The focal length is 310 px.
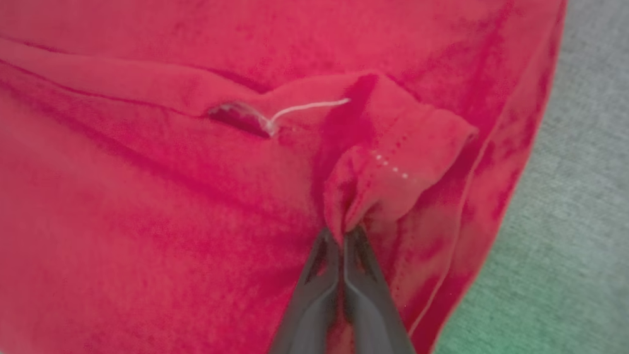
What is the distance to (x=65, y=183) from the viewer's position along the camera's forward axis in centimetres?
11.3

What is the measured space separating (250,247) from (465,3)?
0.10m

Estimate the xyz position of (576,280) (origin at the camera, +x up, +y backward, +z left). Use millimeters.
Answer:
(-30, -84, -77)

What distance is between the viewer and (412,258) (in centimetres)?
8.7

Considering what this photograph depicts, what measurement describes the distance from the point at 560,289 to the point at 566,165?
0.122 feet

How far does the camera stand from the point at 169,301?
10.0 centimetres

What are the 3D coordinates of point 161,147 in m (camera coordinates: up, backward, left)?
(0.010, -0.107, 0.051)

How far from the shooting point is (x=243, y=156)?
100 mm

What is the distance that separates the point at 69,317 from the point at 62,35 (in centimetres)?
10.4

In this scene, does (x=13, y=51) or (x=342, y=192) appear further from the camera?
(x=13, y=51)

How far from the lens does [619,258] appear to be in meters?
0.08

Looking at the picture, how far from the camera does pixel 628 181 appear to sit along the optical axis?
0.09 m

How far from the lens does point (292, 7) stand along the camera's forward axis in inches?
4.18

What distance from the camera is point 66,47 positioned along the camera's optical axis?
0.397 ft

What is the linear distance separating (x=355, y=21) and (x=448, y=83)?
0.120 feet

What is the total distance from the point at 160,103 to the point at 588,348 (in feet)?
0.50

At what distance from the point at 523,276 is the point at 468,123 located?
0.05 m

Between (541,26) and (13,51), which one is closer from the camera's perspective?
(541,26)

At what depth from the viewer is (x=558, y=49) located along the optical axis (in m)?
0.09

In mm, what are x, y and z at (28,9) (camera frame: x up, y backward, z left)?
(67, -125, 114)

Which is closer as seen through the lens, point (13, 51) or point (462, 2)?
point (462, 2)
